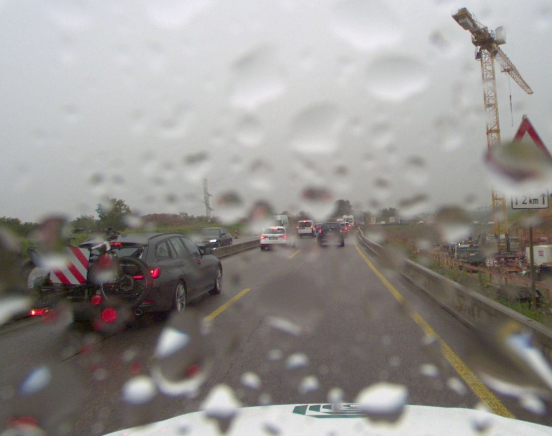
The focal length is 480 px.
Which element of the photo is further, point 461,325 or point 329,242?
point 329,242

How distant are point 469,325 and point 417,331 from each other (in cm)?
76

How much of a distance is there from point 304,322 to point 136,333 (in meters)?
2.47

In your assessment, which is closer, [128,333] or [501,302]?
[501,302]

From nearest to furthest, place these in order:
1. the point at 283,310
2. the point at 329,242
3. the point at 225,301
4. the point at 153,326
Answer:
the point at 153,326
the point at 283,310
the point at 225,301
the point at 329,242

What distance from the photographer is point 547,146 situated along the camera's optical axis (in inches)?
253

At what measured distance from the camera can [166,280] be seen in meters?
6.98

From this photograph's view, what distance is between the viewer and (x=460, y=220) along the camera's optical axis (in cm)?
729

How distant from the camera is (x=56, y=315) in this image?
6182mm

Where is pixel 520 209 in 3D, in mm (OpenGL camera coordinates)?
(3707, 133, -6911)

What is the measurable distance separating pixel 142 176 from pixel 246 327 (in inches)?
101

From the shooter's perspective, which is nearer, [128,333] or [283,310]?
[128,333]

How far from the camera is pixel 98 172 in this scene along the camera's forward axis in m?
6.47

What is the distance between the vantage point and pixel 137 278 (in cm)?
680

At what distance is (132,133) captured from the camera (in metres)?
6.47

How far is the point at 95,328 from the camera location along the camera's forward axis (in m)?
6.18

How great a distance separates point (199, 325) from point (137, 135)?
115 inches

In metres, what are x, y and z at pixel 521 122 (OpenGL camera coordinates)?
(3.75, 1.43, -6.96)

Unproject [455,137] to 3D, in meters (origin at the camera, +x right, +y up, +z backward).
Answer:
(2.80, 1.23, -7.22)

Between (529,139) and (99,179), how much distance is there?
5819mm

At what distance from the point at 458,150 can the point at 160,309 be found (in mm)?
4951

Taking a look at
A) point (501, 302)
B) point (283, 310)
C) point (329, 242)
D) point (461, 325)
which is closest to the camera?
point (501, 302)

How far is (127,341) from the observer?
653 centimetres
